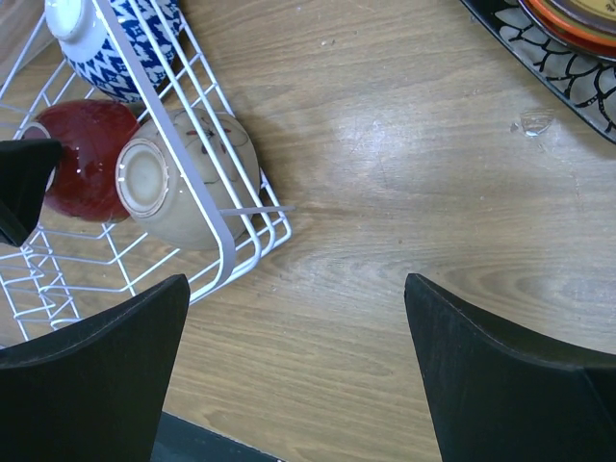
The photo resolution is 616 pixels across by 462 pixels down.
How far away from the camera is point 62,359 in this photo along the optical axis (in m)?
0.07

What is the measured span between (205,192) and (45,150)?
0.16 metres

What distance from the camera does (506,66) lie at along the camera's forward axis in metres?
0.21

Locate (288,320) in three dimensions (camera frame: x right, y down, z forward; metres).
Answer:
(-0.019, 0.072, 0.315)

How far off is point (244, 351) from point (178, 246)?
12.3 cm

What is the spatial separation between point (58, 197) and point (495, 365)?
1.102 ft

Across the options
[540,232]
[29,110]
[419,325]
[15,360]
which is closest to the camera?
[15,360]

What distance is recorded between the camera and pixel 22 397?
0.213 feet

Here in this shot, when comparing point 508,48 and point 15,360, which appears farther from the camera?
point 508,48

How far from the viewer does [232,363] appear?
0.35m

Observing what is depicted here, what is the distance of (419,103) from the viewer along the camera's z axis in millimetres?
241

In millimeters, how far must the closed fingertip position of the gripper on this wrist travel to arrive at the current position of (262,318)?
191

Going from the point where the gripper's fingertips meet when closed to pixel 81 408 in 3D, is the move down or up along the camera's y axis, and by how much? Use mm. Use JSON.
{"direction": "down", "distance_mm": 18}

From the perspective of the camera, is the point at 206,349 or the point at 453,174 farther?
the point at 206,349

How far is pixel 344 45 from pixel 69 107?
231 mm

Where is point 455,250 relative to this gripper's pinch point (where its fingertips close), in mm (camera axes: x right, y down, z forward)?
(100, -8, 95)

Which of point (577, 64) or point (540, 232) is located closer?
point (577, 64)

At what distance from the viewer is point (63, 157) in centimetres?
29.0

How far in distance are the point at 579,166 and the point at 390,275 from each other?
0.13m

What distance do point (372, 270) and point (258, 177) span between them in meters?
0.11

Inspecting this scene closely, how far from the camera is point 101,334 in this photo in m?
0.09

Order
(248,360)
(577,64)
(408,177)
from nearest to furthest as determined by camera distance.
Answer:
(577,64), (408,177), (248,360)

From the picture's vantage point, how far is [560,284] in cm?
21.8

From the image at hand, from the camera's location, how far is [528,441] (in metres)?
0.07

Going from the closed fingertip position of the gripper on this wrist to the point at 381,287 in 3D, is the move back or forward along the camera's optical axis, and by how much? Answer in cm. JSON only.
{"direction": "forward", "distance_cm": 12.3}

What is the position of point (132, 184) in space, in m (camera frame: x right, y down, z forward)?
(-0.123, -0.034, 0.259)

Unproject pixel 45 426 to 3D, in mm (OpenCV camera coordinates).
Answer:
(-50, 37, 70)
